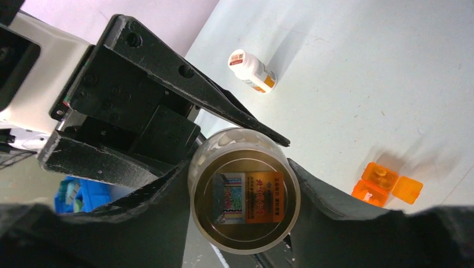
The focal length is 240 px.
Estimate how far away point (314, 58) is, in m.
0.452
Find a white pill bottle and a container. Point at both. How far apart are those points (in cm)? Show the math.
White pill bottle: at (251, 71), depth ≈ 43.3 cm
Container: at (242, 182), depth ≈ 11.4 cm
Gap in the image plane ≈ 13.9 cm
Depth gap = 43.3 − 11.4 = 31.9 cm
Distance = √(gap in the image plane² + depth gap²) = √(13.9² + 31.9²) = 34.8 cm
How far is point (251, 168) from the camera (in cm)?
11.4
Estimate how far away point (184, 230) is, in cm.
11.6
